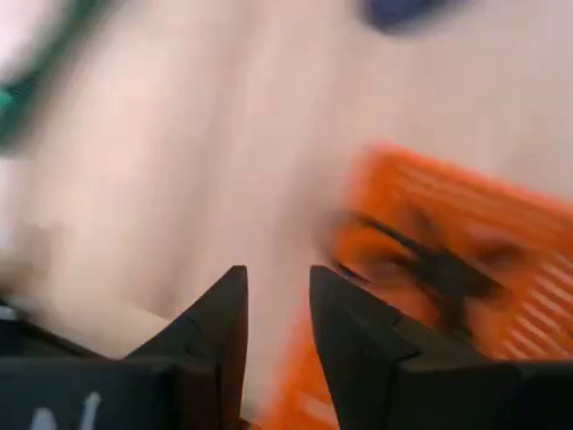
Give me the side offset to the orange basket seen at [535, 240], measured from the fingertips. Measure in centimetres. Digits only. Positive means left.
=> -11.7
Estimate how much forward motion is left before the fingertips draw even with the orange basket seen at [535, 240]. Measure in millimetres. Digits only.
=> 58
